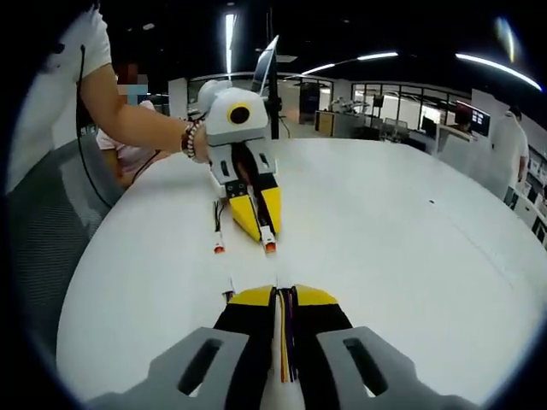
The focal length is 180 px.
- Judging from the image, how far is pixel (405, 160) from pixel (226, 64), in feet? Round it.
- 21 feet
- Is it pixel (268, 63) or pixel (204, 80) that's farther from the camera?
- pixel (204, 80)
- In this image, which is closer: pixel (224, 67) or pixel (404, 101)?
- pixel (404, 101)
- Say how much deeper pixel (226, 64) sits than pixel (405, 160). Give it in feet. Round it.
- 13 feet
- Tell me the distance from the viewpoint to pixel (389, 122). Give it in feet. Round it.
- 14 feet
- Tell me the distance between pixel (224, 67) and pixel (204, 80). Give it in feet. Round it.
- 3 feet
